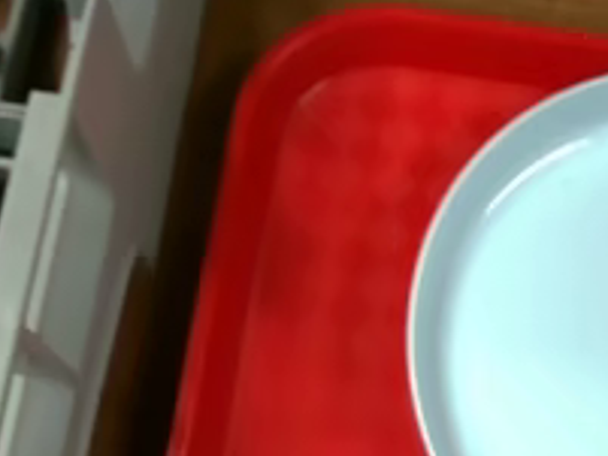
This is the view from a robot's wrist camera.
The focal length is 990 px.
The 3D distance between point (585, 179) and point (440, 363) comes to eight centimetres.
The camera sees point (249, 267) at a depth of thirty-one centimetres.
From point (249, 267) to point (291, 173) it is four centimetres.
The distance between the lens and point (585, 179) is thirty-two centimetres.
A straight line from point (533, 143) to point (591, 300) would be five centimetres long.
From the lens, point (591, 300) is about thirty centimetres away.
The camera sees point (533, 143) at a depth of thirty-one centimetres.
